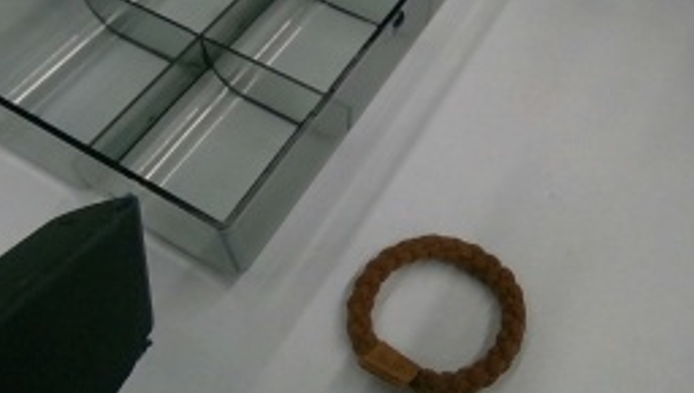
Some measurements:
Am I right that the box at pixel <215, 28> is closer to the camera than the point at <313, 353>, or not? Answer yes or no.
No.
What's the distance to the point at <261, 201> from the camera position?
16.5 centimetres.
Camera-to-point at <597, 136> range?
21.7 centimetres.
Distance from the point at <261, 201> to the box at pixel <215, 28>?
8.6 centimetres.
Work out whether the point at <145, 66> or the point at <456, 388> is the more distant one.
The point at <145, 66>.
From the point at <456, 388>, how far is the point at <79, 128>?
16.0 centimetres.
